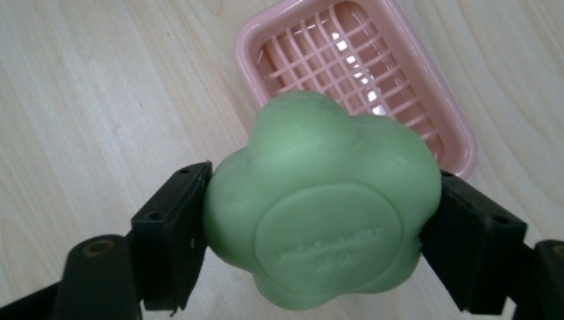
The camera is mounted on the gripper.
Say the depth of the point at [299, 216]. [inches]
I'd say 2.8 in.
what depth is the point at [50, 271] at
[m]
It's roughly 0.177 m from the lens.
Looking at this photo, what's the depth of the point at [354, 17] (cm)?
Roughly 16.2 cm.
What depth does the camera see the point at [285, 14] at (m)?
Depth: 0.151 m.
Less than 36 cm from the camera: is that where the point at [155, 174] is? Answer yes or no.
Yes.
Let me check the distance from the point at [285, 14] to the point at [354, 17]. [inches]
That's roughly 1.5 in.
